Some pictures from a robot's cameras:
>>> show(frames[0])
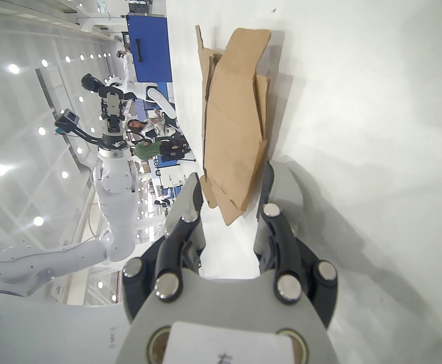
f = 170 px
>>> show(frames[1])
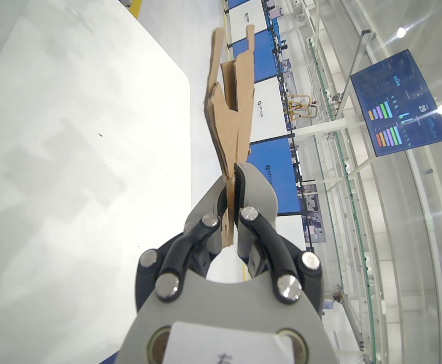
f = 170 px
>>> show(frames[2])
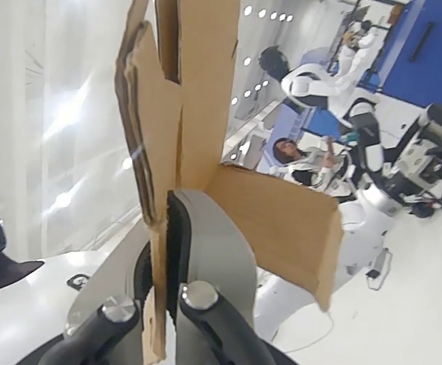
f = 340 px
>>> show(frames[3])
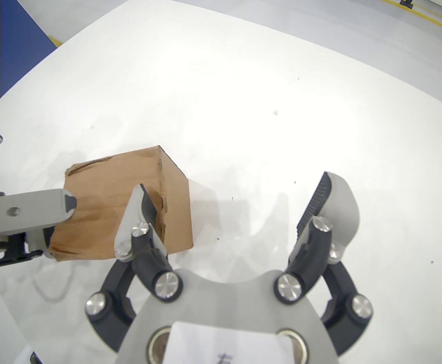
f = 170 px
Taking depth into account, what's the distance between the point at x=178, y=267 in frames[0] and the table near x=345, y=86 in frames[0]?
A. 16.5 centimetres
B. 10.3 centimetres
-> B.
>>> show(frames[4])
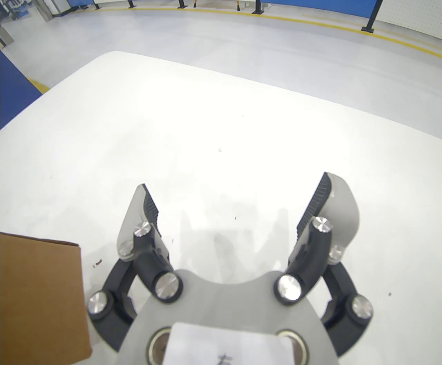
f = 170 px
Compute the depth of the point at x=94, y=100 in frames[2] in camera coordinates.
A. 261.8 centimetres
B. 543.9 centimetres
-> B.
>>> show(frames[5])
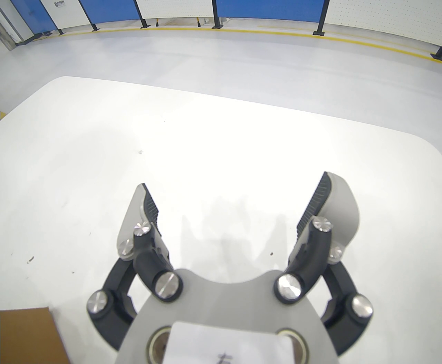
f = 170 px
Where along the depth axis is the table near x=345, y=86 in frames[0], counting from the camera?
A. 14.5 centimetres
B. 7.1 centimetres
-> B.
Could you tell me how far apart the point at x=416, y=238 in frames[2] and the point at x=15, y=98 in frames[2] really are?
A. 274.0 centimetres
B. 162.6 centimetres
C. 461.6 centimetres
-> C.
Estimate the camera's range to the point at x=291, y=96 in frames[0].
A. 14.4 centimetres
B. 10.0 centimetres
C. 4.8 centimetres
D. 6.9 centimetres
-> B.
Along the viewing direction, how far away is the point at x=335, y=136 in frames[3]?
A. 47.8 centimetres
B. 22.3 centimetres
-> B.
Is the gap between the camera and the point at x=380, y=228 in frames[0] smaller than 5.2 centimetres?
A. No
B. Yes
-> A.
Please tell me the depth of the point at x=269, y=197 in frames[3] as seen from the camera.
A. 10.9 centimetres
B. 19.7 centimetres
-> B.
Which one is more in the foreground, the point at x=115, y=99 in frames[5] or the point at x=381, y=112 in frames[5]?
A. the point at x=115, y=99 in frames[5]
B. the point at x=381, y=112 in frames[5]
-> A.
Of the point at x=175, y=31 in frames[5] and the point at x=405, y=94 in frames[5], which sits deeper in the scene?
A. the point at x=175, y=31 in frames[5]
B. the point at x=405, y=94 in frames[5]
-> A.
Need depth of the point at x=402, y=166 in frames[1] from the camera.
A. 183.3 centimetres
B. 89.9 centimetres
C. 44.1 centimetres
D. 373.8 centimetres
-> D.
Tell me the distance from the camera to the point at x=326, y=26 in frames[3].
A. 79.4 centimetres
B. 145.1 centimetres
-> B.
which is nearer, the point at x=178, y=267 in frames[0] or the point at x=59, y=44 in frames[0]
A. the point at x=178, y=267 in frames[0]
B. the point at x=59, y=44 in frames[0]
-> A.
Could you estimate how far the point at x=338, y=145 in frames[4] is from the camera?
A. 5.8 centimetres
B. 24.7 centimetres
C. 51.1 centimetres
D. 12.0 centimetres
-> B.
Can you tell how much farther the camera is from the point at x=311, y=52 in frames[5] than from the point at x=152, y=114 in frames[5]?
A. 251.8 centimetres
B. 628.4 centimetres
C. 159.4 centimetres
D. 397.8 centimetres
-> C.
